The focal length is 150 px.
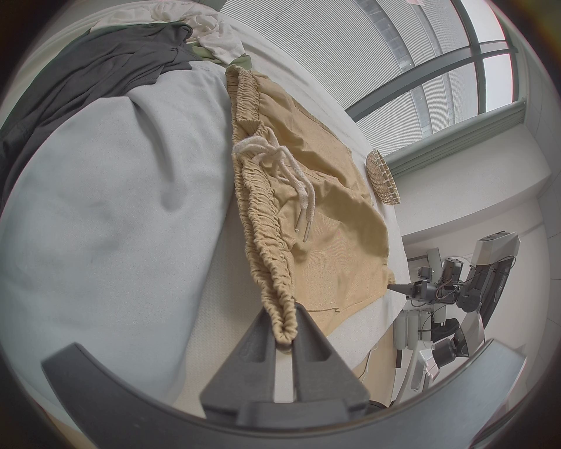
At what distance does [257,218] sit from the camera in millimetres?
96

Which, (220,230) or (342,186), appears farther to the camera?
(342,186)

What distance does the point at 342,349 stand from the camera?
0.606 feet

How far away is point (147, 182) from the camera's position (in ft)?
0.261

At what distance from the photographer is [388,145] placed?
51.75 inches

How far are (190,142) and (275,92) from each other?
0.144 meters

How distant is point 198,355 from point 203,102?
0.228 m

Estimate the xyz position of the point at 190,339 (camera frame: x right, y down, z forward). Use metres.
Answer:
(-0.064, 0.082, 0.082)

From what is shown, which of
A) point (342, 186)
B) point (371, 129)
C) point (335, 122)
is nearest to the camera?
point (342, 186)

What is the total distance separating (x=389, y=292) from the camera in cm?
39.4

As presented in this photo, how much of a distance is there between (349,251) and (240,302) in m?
0.212

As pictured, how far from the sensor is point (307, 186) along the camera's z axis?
0.486 feet

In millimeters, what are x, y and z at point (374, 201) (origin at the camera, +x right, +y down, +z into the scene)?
(361, -90, 515)

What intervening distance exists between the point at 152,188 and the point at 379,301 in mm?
474

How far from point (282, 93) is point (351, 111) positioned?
4.648 feet

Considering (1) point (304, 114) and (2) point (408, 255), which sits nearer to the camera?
(1) point (304, 114)

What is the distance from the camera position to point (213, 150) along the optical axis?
0.419 ft

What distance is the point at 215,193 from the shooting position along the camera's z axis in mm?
121

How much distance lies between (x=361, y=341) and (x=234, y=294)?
287 mm

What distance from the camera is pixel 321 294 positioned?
0.575 feet

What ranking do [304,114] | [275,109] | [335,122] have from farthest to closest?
[335,122]
[304,114]
[275,109]

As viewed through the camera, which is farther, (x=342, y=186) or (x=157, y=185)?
(x=342, y=186)

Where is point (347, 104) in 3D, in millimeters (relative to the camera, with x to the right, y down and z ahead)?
(612, -1092, 1072)
